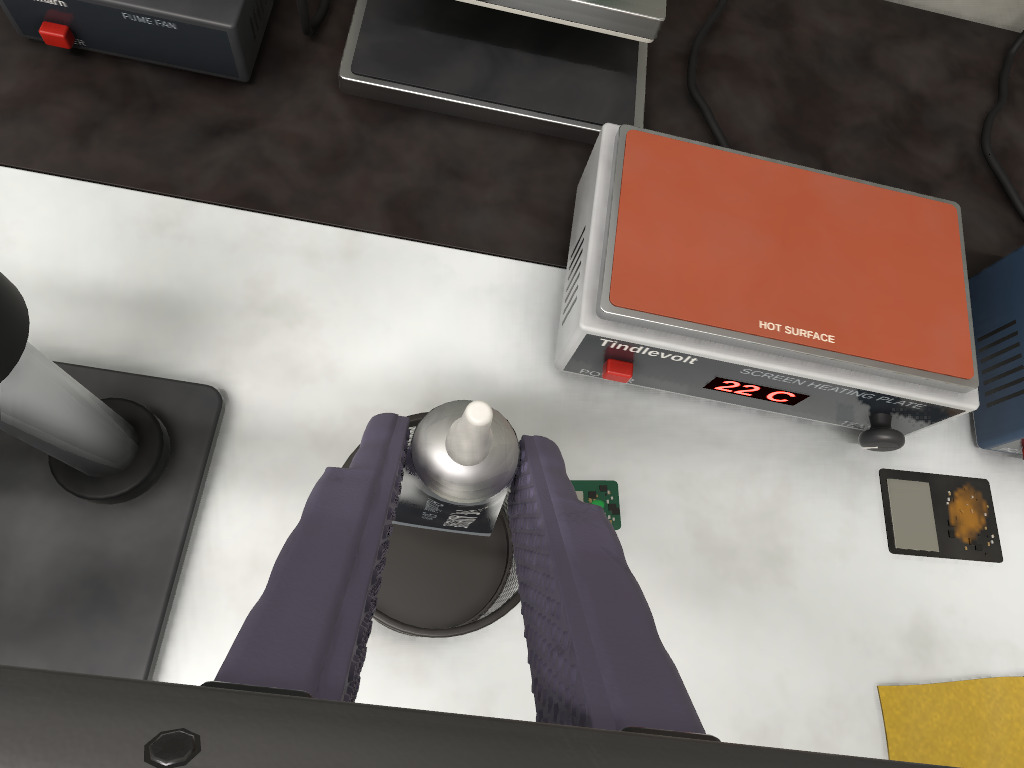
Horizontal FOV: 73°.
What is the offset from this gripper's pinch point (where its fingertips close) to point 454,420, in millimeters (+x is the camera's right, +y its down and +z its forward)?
(0, -13, -18)

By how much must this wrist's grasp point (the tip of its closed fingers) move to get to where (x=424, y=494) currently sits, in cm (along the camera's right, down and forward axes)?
(-1.0, 0.9, -0.4)

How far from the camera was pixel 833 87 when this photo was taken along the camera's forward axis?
49.7 centimetres

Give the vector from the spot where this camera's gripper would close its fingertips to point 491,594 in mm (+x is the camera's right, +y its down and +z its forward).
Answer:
(5, 79, 133)

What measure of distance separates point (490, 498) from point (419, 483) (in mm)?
20

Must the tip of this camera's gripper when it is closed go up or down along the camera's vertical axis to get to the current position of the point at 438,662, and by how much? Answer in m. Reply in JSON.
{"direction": "down", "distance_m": 0.108}

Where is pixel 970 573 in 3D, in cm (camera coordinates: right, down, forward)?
(25.5, 10.5, 38.7)

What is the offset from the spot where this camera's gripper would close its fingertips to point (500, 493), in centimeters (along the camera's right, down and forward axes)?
(1.2, 0.7, -1.1)

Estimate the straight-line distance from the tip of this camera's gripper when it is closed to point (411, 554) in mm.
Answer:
150

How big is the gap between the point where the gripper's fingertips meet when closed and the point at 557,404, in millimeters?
180

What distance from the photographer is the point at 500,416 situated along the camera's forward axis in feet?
0.634

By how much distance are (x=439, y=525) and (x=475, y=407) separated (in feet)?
0.415

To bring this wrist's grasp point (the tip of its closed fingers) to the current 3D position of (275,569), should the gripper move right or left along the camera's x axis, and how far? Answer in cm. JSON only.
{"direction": "left", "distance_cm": 2.3}

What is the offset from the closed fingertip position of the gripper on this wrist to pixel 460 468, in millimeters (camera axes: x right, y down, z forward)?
(2, -1, -23)

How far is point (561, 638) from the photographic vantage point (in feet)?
0.373

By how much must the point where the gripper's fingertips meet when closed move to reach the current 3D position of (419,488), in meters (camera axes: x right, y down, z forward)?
(-0.011, 0.006, -0.009)

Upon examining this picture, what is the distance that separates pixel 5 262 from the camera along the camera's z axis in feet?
1.176

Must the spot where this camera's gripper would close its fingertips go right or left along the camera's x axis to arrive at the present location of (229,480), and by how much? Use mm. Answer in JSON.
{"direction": "left", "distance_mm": 123}

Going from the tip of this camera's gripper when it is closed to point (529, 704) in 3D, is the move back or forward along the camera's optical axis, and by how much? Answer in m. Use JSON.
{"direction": "forward", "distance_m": 0.122}

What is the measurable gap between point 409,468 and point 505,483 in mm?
28
